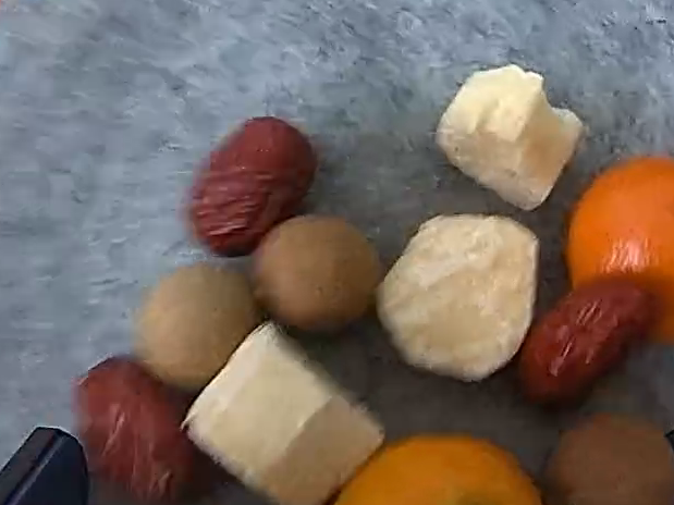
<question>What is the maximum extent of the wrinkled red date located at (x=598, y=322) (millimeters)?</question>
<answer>close to 26 millimeters</answer>
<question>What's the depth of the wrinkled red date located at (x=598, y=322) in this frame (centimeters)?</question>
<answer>Roughly 10 centimeters.</answer>
